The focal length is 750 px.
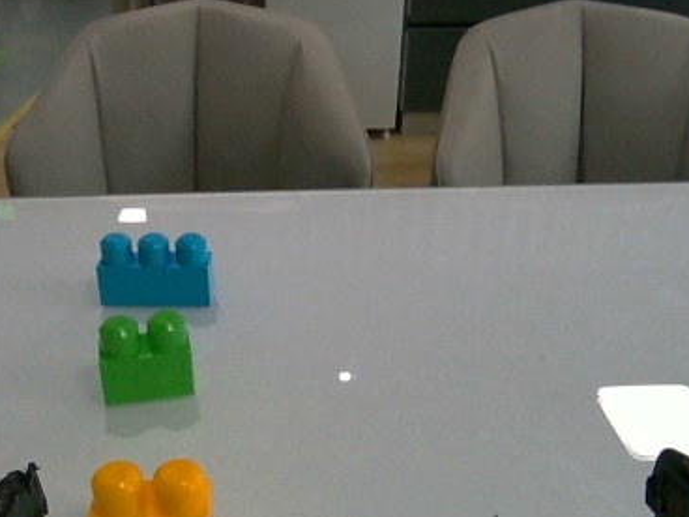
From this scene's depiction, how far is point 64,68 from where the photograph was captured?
991 millimetres

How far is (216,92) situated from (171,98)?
6.4 centimetres

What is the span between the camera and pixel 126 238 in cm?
61.9

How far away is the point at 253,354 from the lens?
1.886 feet

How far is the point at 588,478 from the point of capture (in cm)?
46.8

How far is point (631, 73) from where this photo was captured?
1.088m

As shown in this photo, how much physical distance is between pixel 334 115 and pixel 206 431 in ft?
1.908

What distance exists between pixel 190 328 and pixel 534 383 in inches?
10.63

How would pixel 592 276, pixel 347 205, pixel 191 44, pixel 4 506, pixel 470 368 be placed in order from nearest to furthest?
pixel 4 506
pixel 470 368
pixel 592 276
pixel 347 205
pixel 191 44

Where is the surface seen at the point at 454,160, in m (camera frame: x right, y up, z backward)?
(0.137, 0.124, -0.985)

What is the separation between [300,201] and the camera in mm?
858

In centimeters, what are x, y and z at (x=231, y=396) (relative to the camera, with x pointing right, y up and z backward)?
(-8.2, -9.9, -52.7)

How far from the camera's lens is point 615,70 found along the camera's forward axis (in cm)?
109.1

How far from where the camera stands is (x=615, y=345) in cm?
60.8

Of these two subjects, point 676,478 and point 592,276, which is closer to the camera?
point 676,478

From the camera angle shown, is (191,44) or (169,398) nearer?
(169,398)

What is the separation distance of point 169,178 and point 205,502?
2.416ft

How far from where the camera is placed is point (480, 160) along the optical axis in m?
1.013

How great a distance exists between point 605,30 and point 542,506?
0.838m

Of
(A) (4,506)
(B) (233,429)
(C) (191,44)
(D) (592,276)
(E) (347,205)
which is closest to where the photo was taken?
(A) (4,506)

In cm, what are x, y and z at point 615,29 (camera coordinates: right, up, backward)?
(37.1, 31.7, -110.1)

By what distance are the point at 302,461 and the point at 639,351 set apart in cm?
29.0
